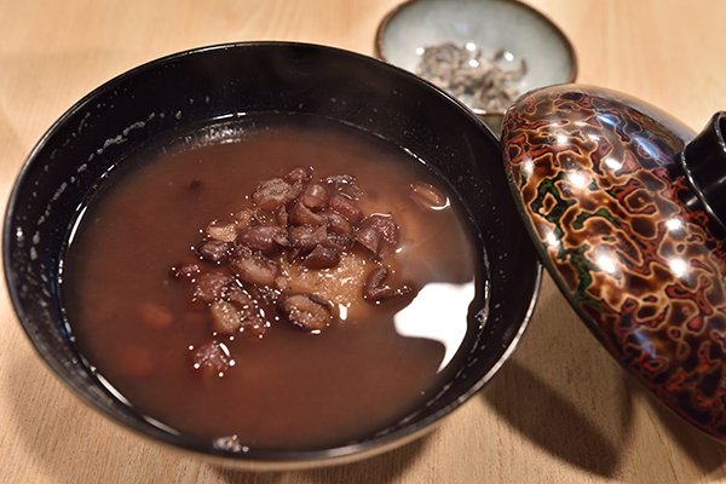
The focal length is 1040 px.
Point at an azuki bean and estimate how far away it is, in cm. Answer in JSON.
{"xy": [306, 312], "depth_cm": 24.4}
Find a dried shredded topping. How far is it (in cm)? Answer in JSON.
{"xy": [472, 74], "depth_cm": 35.3}
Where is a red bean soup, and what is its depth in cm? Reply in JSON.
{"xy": [272, 281], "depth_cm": 25.1}
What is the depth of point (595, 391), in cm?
27.2
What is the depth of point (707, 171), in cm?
23.7
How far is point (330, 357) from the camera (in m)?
0.24
